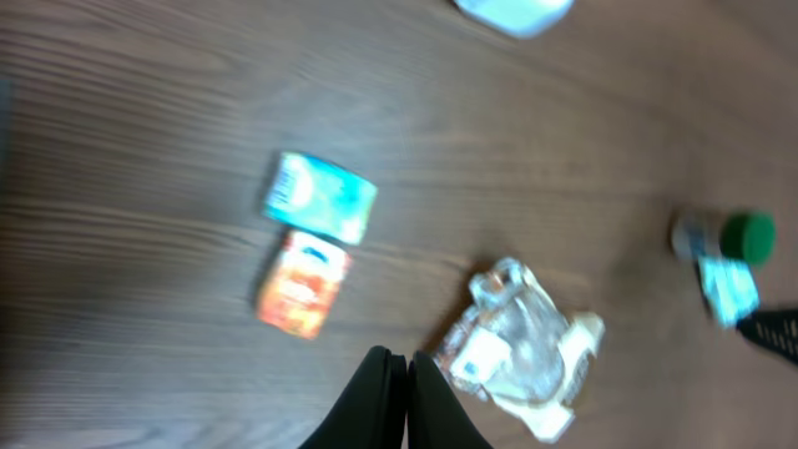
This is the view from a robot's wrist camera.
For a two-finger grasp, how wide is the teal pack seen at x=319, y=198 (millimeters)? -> Approximately 53 millimeters.
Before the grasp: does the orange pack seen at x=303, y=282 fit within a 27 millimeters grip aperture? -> no
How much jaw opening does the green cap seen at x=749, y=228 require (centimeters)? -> 6.2 centimeters or so.
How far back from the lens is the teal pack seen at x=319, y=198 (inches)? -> The depth is 12.1 inches.
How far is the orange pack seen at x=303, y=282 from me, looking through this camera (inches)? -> The depth is 12.3 inches.
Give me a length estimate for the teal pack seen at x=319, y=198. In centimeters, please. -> It measures roughly 7.5 centimeters.
